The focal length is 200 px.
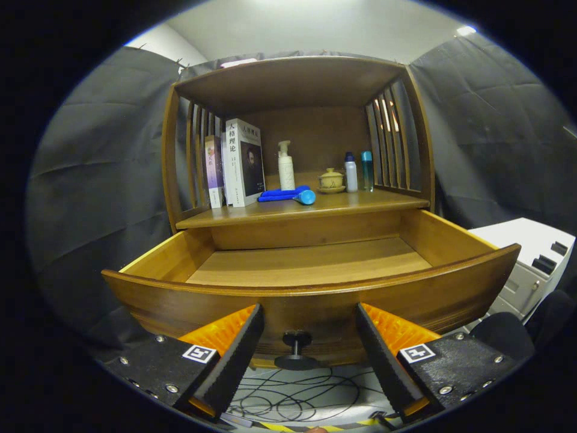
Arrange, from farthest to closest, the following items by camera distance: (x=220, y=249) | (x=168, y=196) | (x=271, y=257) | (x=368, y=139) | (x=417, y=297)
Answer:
(x=368, y=139), (x=220, y=249), (x=271, y=257), (x=168, y=196), (x=417, y=297)

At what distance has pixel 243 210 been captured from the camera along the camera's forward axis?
431mm

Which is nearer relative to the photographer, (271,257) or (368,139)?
(271,257)

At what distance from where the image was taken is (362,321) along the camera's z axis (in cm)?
11.1

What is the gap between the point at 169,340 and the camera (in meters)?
0.07

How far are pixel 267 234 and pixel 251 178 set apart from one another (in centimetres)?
19.0

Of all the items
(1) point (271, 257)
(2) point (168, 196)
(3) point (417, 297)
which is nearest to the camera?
(3) point (417, 297)

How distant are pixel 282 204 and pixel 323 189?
0.509ft

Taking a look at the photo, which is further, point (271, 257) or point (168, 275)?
point (271, 257)

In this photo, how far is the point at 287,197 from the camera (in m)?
0.52

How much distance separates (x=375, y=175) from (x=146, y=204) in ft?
3.29

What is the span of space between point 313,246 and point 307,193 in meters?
0.14

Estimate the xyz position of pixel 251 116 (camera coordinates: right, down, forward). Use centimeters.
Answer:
(-13.9, -40.2, 60.5)

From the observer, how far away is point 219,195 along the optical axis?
0.52 m

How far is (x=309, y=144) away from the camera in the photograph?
0.62m

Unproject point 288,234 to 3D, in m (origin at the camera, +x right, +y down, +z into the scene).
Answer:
(0.000, 0.046, 0.447)

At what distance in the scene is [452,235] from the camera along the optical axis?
21.8 centimetres

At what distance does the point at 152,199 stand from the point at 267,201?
68.4 cm

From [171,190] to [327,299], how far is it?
36.7 cm

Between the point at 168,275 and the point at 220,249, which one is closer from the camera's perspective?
the point at 168,275

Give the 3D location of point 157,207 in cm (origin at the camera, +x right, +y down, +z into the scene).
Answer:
(-66.1, -6.1, 83.3)

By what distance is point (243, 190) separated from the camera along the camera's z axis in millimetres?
479

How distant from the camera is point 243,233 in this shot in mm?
455
